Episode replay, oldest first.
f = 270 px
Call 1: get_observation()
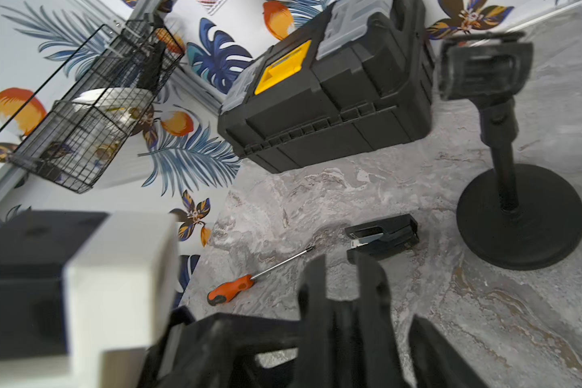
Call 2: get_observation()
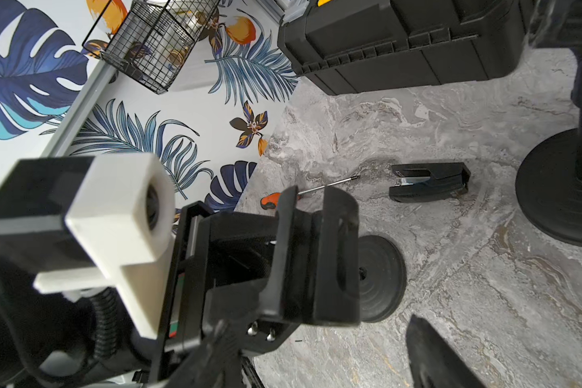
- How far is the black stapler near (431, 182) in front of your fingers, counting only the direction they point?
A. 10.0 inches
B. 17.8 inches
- A
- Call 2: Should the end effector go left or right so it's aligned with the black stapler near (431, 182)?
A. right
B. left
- A
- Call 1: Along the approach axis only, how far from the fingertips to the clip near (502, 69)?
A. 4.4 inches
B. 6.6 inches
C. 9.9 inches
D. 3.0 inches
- A
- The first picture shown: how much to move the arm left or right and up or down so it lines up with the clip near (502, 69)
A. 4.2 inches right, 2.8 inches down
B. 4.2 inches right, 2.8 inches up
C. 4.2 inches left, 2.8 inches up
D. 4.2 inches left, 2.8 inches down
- B
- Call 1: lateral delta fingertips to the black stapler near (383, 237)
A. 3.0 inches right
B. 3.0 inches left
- A
